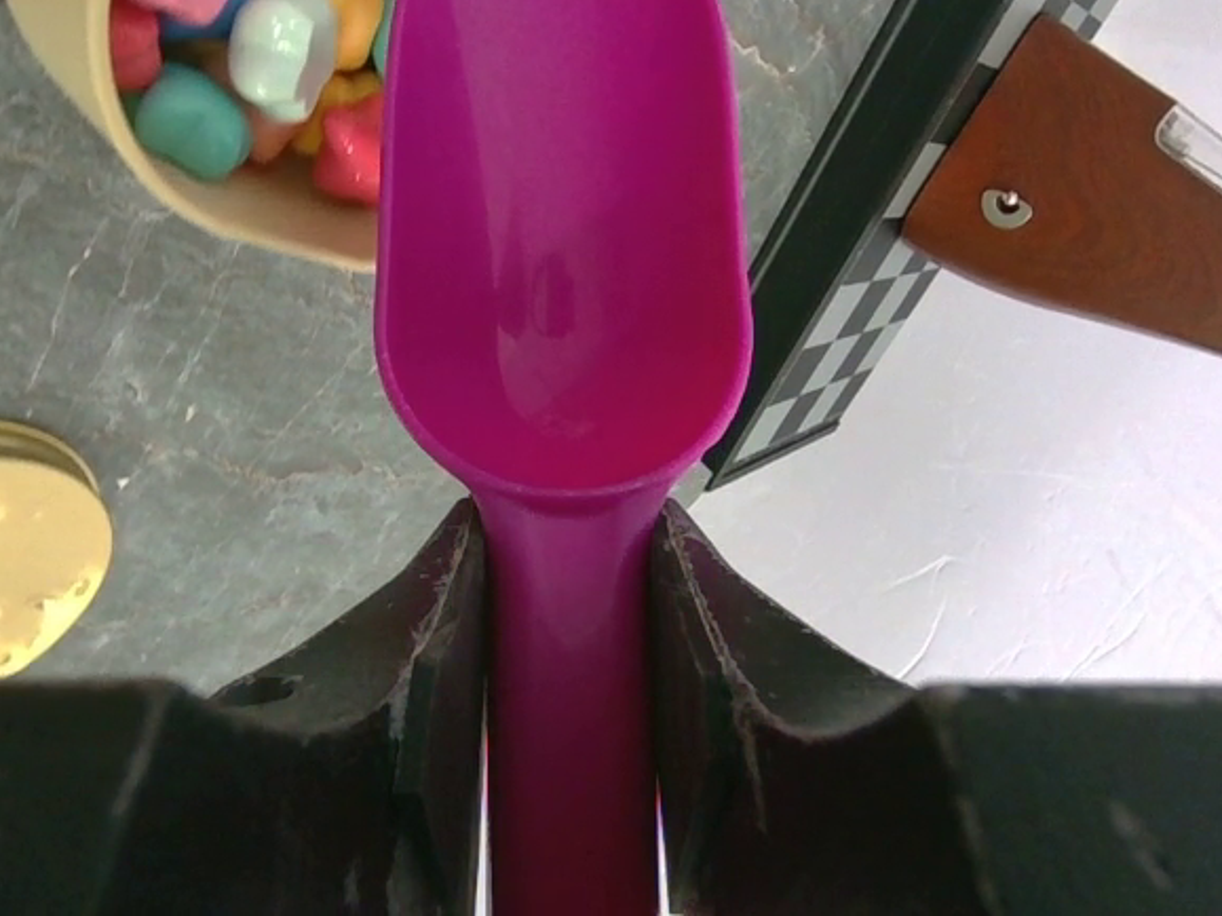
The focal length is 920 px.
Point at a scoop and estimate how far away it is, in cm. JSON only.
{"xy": [564, 330], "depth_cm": 14.9}
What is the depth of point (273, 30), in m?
0.149
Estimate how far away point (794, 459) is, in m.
0.626
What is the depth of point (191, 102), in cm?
15.0
